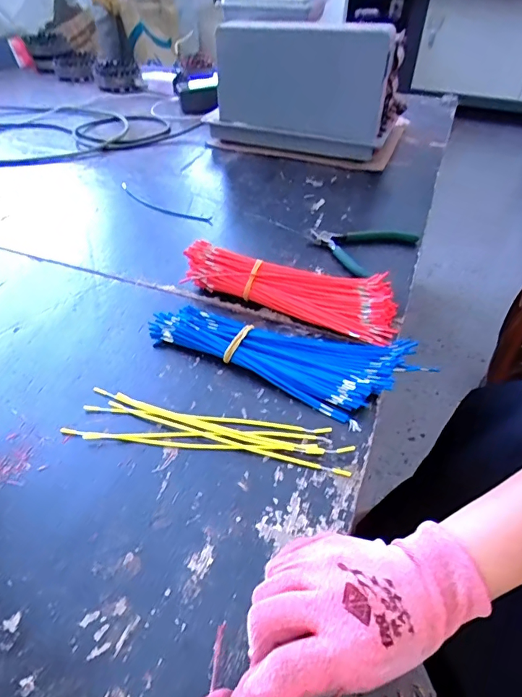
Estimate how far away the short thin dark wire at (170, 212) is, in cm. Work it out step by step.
Endpoints: (122, 188), (211, 224)
Real size ~ 15.4 cm
Apparent size = sqrt((211 - 122)**2 + (224 - 188)**2) = 96 px
Focal length ~ 460 px
Depth = focal length * real size / apparent size = 460 * 15.4 / 96 = 73.8 cm
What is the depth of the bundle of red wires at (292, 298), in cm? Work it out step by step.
Endpoints: (186, 273), (397, 312)
Real size ~ 25.1 cm
Apparent size = sqrt((397 - 186)**2 + (312 - 273)**2) = 215 px
Depth = focal length * real size / apparent size = 460 * 25.1 / 215 = 53.7 cm
